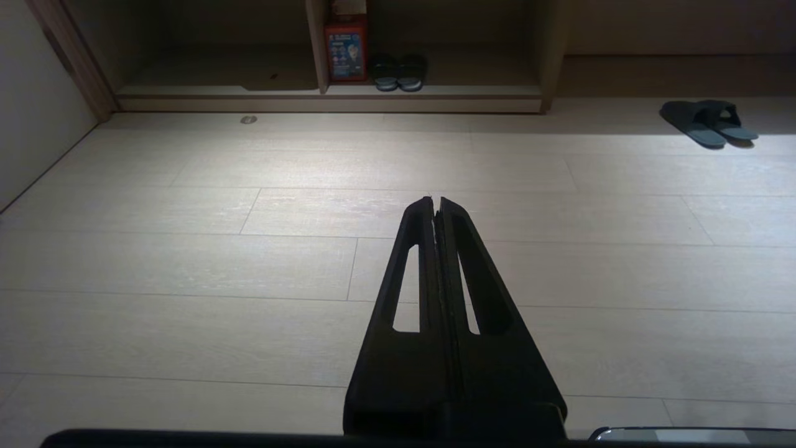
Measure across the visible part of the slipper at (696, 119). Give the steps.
Actual span: about 23.4 cm
Endpoints: (670, 101), (726, 140)
Span in the image = sqrt((726 - 670)^2 + (140 - 101)^2) = 68 px
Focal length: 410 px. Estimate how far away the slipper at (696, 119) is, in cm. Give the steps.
Depth = focal length * actual span / span in the image = 410 * 23.4 / 68 = 141.1 cm
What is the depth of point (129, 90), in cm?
152.9
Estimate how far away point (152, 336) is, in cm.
85.9
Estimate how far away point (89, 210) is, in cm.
115.3
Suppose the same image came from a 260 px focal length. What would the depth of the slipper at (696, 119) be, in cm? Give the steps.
Depth = focal length * actual span / span in the image = 260 * 23.4 / 68 = 89.5 cm
